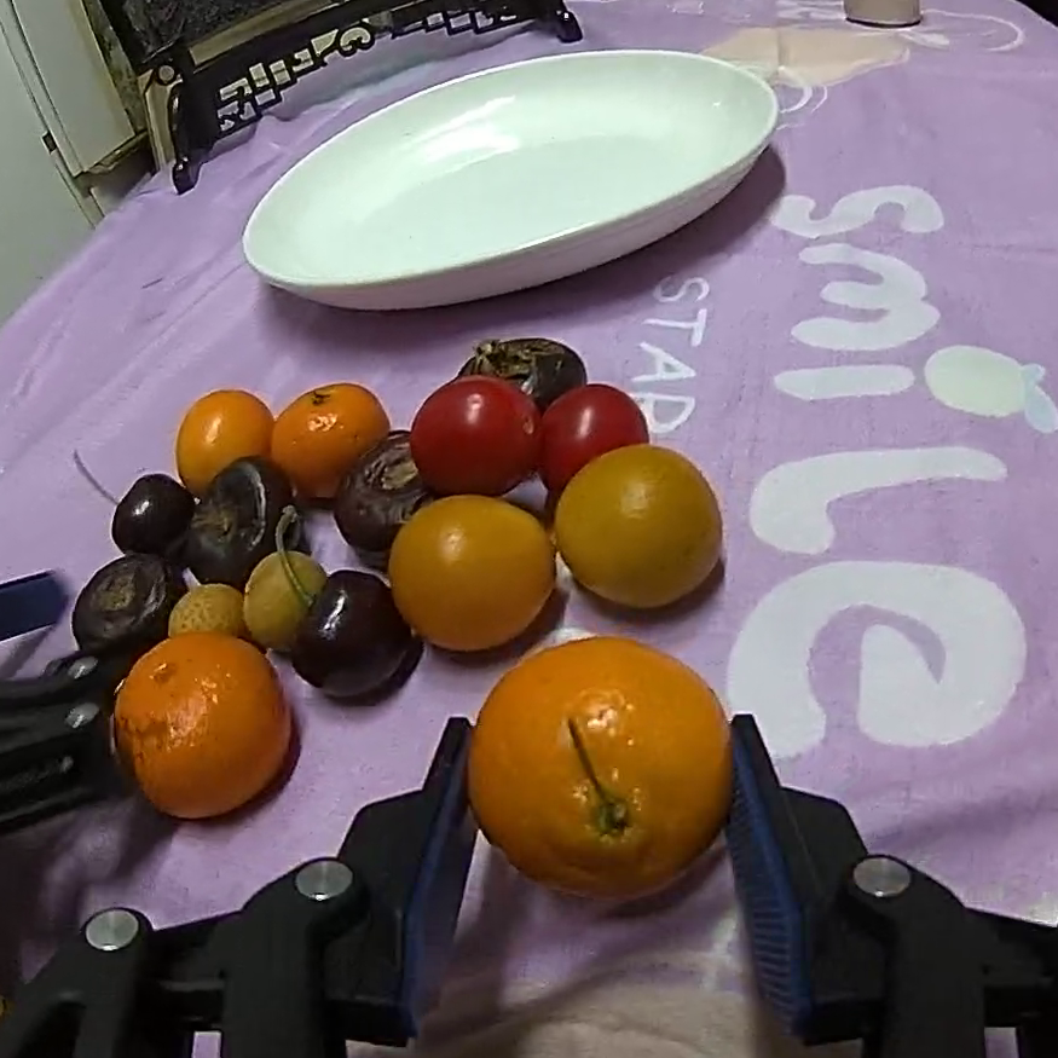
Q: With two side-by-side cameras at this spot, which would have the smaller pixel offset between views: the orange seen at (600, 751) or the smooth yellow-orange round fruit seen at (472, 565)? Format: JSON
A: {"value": "the smooth yellow-orange round fruit"}
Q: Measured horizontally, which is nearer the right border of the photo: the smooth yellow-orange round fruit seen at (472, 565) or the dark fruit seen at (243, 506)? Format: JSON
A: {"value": "the smooth yellow-orange round fruit"}
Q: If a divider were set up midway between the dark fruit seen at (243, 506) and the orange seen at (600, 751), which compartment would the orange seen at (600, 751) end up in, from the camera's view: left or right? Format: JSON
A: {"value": "right"}
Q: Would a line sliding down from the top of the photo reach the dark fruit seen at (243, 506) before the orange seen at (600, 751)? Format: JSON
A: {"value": "yes"}
